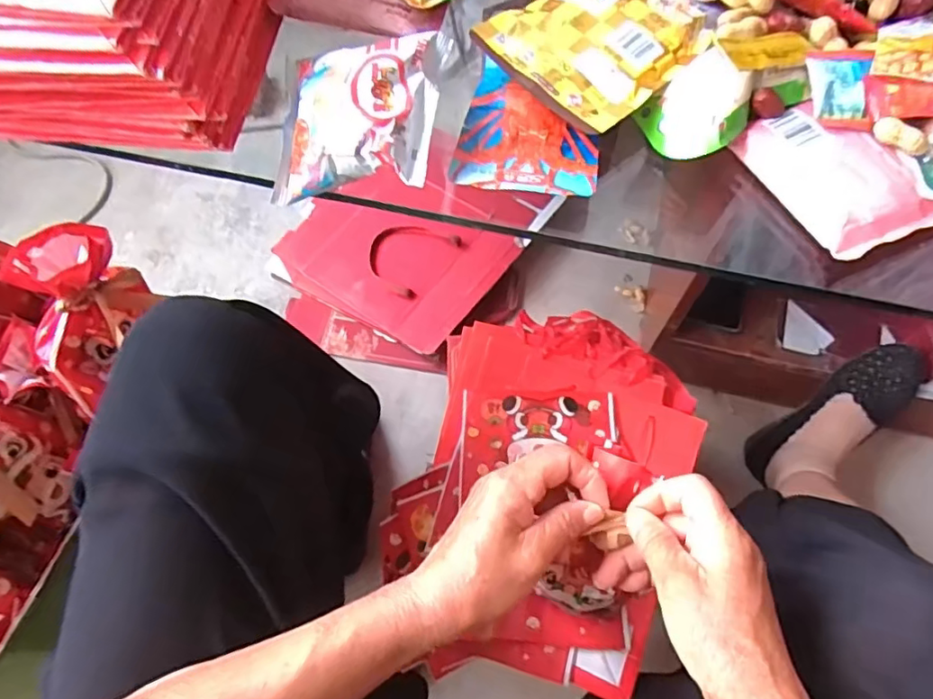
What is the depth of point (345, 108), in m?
0.36
